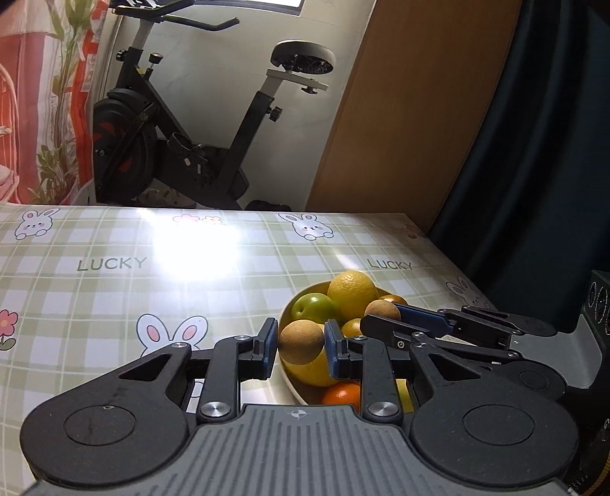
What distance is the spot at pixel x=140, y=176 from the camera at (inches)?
40.0 in or so.
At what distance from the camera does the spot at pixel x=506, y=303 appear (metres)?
0.457 m.
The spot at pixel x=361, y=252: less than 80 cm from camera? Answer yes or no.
yes
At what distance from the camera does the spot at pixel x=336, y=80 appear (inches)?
40.8 in, roughly.
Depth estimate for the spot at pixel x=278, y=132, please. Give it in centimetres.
Around 122.3 cm.
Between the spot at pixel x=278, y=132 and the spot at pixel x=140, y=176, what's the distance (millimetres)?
Best guess: 642 mm.
